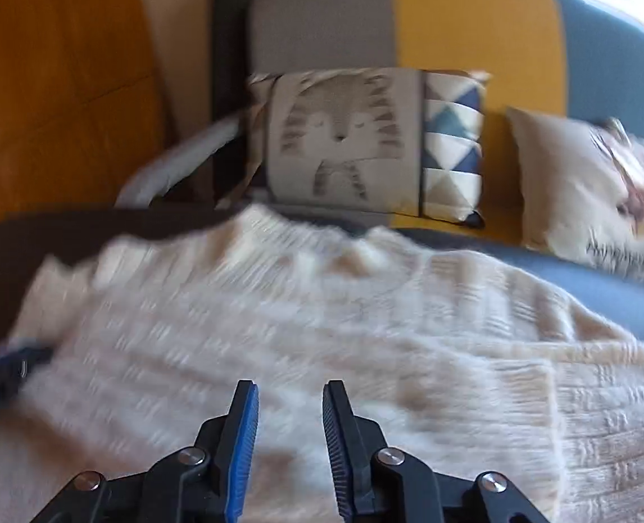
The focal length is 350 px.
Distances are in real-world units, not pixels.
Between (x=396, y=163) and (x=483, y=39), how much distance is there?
364 mm

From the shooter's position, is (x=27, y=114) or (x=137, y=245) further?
(x=27, y=114)

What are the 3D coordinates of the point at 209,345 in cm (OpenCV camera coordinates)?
(-5.9, 4.4, 17.2)

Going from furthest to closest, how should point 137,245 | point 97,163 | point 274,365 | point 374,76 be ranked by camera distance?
point 97,163, point 374,76, point 137,245, point 274,365

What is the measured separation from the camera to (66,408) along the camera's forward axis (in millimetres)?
140

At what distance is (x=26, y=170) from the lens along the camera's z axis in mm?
682

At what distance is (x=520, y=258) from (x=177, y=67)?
1308 mm

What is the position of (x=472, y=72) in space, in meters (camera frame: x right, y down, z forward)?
(0.309, -0.389, 0.581)

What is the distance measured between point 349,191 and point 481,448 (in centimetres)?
59.8

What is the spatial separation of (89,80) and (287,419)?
3.893 ft

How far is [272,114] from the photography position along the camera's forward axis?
27.20 inches

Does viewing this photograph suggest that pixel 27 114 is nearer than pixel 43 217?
No

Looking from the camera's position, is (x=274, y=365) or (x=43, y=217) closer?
(x=274, y=365)

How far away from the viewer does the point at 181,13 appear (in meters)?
0.933

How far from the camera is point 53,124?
734 mm

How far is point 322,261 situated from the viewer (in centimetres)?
25.1

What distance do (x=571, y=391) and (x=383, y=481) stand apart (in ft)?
0.463

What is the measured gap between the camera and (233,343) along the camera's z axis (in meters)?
0.173

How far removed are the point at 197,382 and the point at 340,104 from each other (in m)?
0.622

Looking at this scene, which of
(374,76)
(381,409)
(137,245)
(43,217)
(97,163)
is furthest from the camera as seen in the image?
(97,163)

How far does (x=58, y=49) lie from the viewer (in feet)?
2.184

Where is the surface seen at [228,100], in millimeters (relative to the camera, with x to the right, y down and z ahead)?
(-251, -461, 878)

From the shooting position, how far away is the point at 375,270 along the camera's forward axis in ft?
0.769
